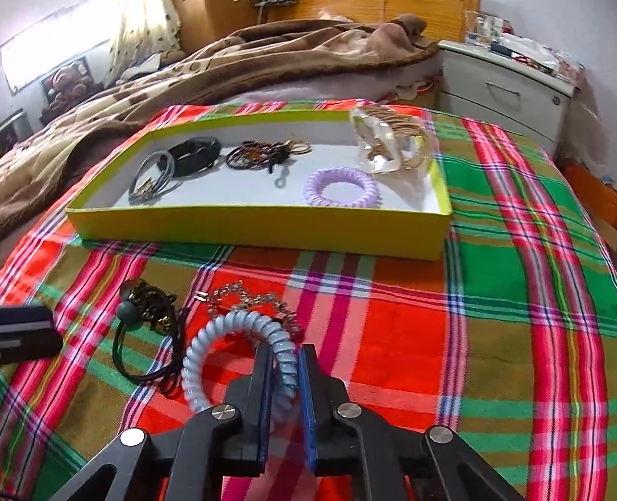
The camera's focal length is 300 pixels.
- depth of the spot at pixel (473, 311): 133 millimeters.
- the spot at pixel (49, 272)/the spot at pixel (112, 428) closer to camera: The spot at pixel (112, 428).
- the spot at pixel (307, 142) depth estimate: 265 millimeters.
- the spot at pixel (304, 477) camera depth: 89 millimeters.
- which nearer the spot at pixel (158, 232) or the spot at pixel (454, 80): The spot at pixel (158, 232).
